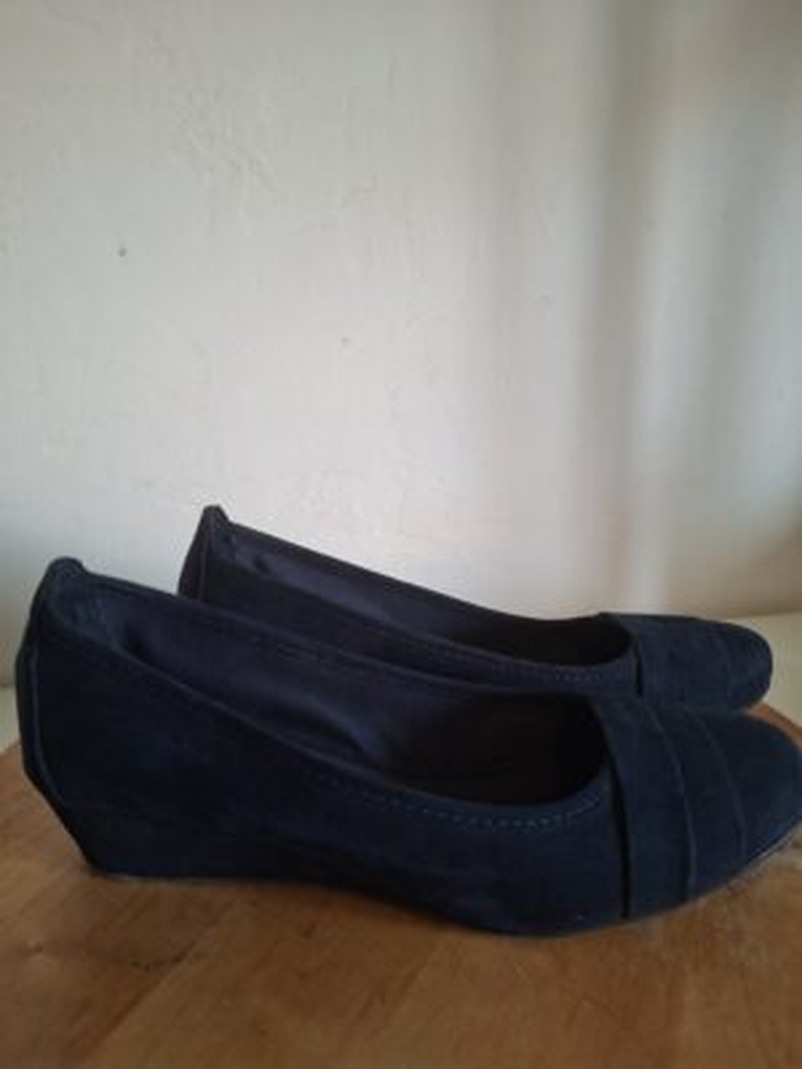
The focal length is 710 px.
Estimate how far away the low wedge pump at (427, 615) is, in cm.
29.7
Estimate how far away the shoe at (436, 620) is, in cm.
29.7
